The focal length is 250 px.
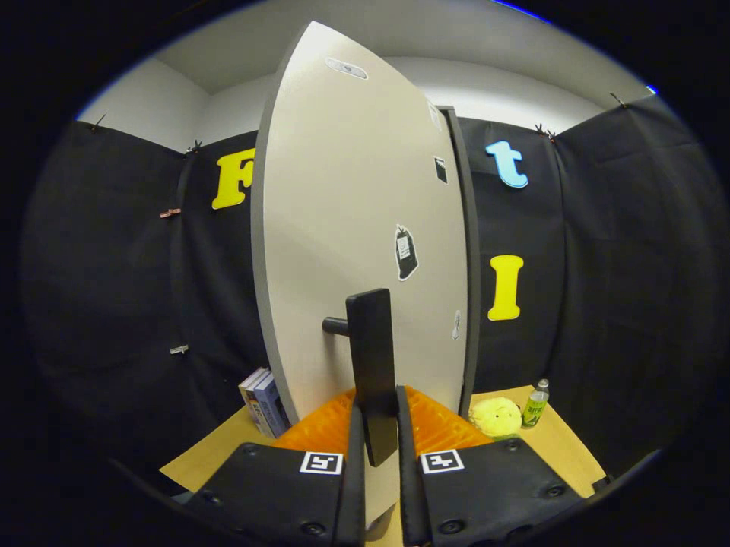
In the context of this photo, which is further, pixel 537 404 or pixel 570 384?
pixel 570 384

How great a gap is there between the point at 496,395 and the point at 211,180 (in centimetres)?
153.0

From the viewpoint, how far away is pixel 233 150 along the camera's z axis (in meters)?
0.860

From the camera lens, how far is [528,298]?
0.966 metres

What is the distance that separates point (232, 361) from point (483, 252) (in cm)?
118.2

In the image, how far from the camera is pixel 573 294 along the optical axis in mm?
860

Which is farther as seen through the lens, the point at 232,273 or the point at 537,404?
the point at 232,273

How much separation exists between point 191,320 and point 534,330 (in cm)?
155.7

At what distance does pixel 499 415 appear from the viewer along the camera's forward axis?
0.507 meters

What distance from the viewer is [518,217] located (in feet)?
3.060

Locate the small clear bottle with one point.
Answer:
[537,403]

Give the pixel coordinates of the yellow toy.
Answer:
(496, 416)

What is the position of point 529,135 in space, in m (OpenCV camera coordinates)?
(0.801, -0.816, 0.855)

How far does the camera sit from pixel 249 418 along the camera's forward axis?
2.163 feet

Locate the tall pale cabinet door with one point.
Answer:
[347, 243]

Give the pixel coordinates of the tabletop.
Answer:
[567, 448]

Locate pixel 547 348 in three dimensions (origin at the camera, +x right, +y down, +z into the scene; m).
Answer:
(0.921, 0.431, 0.966)

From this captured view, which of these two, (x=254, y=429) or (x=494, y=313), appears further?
(x=494, y=313)

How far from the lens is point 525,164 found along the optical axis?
886mm

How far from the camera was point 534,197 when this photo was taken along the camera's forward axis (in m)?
0.903

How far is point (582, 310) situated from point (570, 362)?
0.313 metres
